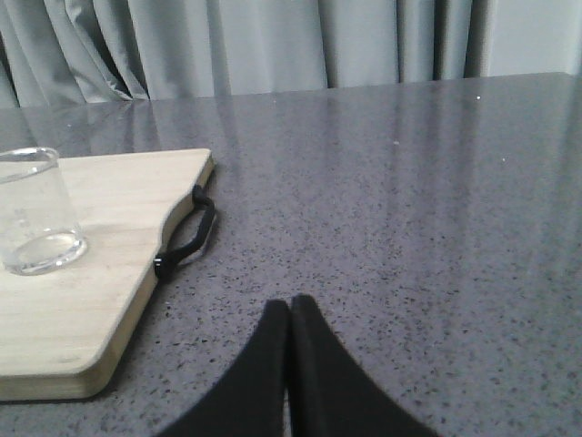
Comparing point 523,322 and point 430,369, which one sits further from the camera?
point 523,322

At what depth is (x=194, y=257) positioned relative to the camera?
293 millimetres

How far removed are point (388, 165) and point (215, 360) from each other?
0.258m

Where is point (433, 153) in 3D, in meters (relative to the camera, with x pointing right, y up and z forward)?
(0.132, 0.053, 0.424)

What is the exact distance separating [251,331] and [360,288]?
6.7 centimetres

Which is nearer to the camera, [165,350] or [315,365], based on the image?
[315,365]

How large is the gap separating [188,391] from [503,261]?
0.187m

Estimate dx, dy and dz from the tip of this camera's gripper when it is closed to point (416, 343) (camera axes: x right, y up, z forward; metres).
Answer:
(0.056, -0.031, 0.093)

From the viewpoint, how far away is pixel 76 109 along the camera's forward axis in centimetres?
71.0

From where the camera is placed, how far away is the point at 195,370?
0.204 m

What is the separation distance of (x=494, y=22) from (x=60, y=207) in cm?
63.4

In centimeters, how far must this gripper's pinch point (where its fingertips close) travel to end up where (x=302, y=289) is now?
13.7

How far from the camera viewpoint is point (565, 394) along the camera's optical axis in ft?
0.588

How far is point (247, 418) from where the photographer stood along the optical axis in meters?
0.066

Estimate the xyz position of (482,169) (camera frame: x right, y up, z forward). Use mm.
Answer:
(160, 33, 380)

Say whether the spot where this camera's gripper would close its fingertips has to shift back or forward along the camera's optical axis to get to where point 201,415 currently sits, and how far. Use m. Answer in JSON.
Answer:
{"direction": "back", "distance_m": 0.051}

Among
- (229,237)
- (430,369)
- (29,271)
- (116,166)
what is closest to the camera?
(430,369)

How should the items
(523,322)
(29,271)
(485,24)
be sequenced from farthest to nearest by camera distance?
1. (485,24)
2. (29,271)
3. (523,322)

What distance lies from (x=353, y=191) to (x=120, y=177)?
0.650 feet

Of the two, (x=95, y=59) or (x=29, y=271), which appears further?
(x=95, y=59)

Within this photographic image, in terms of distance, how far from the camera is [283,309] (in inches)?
4.13

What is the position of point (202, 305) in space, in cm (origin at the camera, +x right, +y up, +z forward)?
(-5.1, -5.3, 24.7)

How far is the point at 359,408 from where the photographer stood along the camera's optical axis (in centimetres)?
6.9

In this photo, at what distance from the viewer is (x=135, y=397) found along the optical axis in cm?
19.3

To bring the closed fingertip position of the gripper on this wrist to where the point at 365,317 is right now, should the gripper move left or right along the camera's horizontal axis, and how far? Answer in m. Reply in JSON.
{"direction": "right", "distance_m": 0.036}

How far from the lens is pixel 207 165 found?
406mm

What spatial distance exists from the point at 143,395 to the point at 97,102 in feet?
2.192
